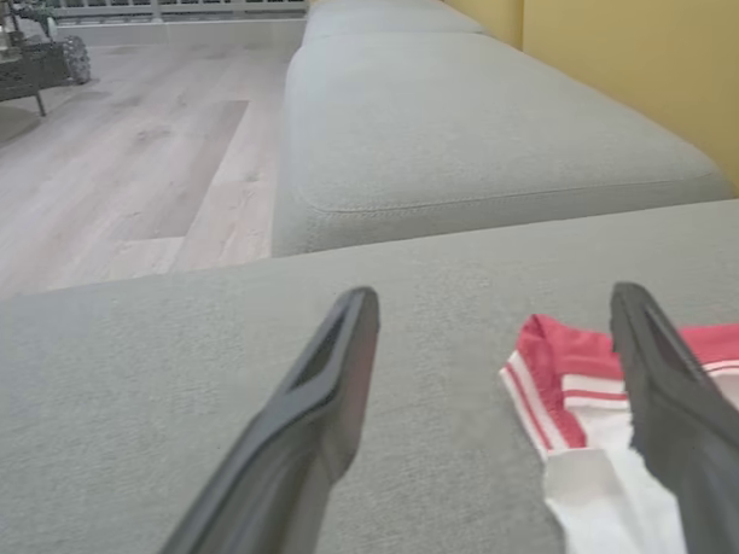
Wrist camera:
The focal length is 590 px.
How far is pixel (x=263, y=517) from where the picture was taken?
around 6.7 centimeters

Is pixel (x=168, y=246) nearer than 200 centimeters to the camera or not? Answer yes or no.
yes

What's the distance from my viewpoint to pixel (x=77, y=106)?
around 248.2 centimeters

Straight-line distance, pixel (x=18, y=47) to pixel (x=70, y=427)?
around 280.7 centimeters

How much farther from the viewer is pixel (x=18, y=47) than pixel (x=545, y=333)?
around 232.7 centimeters

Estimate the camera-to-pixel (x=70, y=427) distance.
around 32.2 centimeters

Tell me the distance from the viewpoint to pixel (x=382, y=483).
around 25.8 centimeters

